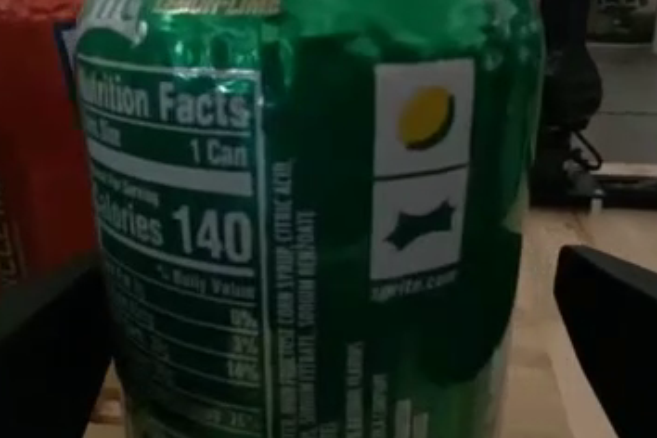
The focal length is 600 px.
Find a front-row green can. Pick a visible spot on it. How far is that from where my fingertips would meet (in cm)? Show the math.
Where the fingertips would meet: at (358, 278), depth ~ 11.0 cm
Front-row green can: at (318, 167), depth ~ 6.7 cm
Forward = object depth - fingertip depth = 6.7 - 11.0 = -4.3 cm
Right of the fingertips ~ -0.8 cm
Down from the fingertips ~ -2.0 cm
Total distance = sqrt(forward**2 + right**2 + down**2) = sqrt((-4.3)**2 + (-0.8)**2 + (-2.0)**2) = 4.8 cm
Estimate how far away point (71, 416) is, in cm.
8.4
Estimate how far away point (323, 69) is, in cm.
6.3
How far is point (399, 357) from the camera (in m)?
0.078
